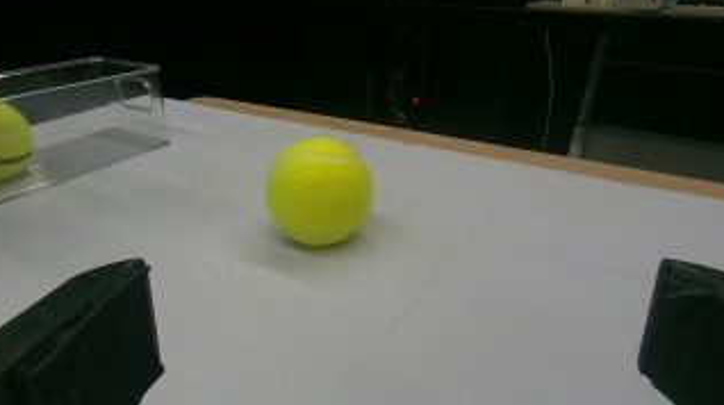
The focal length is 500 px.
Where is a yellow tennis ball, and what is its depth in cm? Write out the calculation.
Position in the image: (319, 189)
Opposite edges: (319, 137), (319, 246)
Span in pixels = 246 - 137 = 109 px
True span ≈ 6.4 cm
Depth = focal length · true span / span in pixels = 500 · 6.4 / 109 = 29.4 cm
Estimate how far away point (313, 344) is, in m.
0.236
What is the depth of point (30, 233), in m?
0.330
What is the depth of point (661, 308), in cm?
8.6
